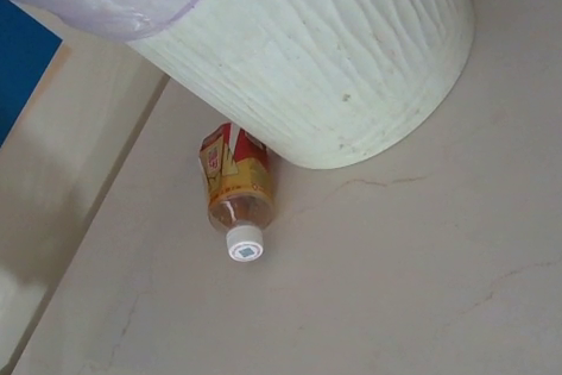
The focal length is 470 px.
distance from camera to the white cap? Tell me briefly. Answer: Estimated at 38.5 cm.
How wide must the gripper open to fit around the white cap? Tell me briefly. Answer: Around 2.9 cm across.
